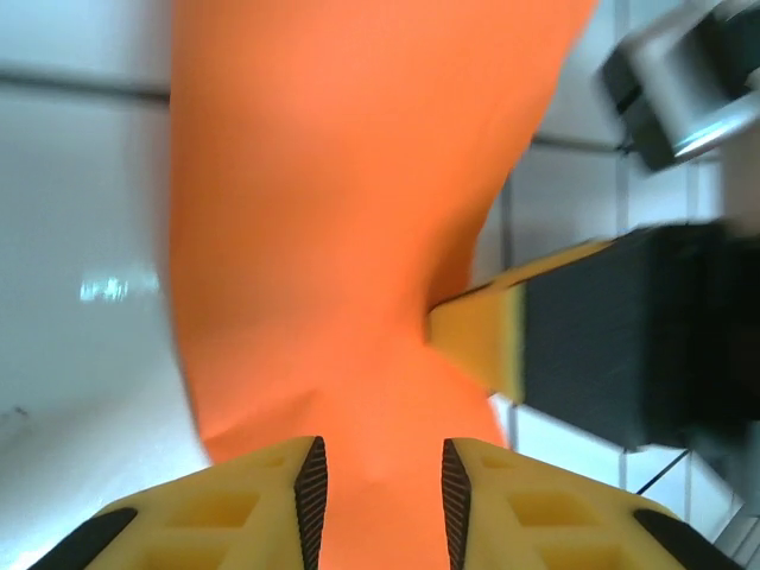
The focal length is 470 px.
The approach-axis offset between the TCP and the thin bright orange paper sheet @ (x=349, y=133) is 0.076 m.
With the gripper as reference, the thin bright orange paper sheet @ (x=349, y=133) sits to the left.
